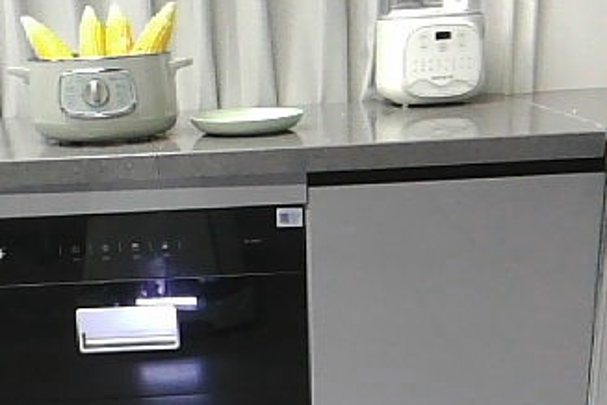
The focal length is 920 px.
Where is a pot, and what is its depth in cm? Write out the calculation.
Location: (121, 97)
Endpoints: (99, 58), (104, 139)
Apparent size = √((104 - 99)² + (139 - 58)²) = 81 px
Physical size ≈ 12.4 cm
Distance = focal length · physical size / apparent size = 920 · 12.4 / 81 = 140.8 cm
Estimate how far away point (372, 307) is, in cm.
149.2
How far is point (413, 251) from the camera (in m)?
1.459
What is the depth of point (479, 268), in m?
1.470
